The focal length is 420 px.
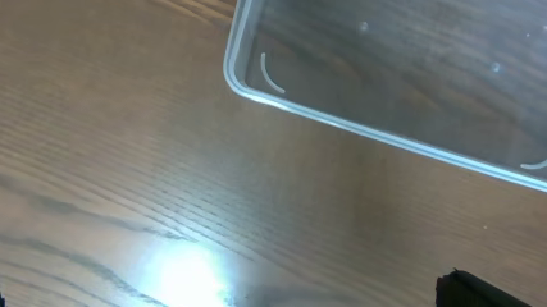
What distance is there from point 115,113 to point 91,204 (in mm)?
83

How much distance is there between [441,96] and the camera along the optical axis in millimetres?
374

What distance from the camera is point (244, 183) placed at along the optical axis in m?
0.364

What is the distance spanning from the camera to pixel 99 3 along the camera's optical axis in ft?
1.133

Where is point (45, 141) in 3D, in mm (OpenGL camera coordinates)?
(-201, 11, -348)

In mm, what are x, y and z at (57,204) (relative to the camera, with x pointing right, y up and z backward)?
(-192, -45, -352)

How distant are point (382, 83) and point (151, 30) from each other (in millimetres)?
205

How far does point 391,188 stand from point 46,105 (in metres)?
0.311

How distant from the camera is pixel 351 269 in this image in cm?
37.6

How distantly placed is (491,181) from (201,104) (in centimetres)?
26.2

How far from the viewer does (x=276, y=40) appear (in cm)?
35.9

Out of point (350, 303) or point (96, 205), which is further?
point (350, 303)

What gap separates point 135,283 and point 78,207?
0.084 metres

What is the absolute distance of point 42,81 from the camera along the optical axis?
0.345 metres

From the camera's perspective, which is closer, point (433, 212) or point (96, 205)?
point (96, 205)

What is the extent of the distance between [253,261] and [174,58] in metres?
0.191

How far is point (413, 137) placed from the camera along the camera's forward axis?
0.374 meters

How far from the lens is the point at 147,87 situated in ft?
1.157

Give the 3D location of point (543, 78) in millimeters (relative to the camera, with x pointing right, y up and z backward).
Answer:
(233, 65, -380)

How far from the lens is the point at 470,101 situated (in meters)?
0.376
